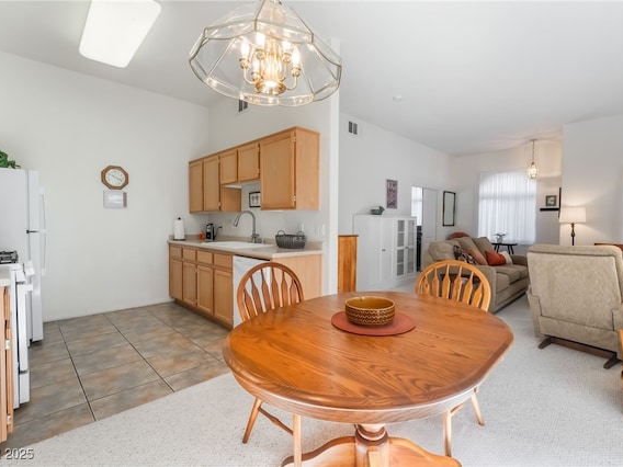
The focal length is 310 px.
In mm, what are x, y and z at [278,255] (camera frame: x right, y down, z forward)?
(-291, 199, 2769)

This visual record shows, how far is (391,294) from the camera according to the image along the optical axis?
1829mm

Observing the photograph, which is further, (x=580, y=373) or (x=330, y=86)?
(x=580, y=373)

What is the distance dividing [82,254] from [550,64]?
19.3 ft

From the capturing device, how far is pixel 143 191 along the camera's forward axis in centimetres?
439

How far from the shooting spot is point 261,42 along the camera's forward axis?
1.52 metres

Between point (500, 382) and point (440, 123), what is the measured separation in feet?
14.5

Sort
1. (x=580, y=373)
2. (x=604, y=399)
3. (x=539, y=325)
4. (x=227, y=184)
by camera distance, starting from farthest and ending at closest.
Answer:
(x=227, y=184) → (x=539, y=325) → (x=580, y=373) → (x=604, y=399)

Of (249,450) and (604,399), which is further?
(604,399)

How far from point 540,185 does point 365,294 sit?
6.65 meters

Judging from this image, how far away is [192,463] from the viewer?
1.56m

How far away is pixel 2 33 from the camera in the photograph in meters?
3.14

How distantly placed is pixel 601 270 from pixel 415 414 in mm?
2621

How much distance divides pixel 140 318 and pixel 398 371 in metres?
3.85

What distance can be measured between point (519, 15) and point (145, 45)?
11.5ft

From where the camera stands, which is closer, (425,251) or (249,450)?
(249,450)

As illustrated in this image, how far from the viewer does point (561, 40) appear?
2.88 m

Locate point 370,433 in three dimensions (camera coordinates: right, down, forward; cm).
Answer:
(23, 77, 119)

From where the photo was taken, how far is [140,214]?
4.39m

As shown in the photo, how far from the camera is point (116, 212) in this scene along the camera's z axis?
13.8 feet

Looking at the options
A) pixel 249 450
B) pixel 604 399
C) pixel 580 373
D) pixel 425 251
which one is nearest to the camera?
pixel 249 450

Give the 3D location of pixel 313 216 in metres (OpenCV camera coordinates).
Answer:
(0.02, -0.18, 3.28)

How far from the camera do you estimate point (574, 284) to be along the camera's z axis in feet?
8.40
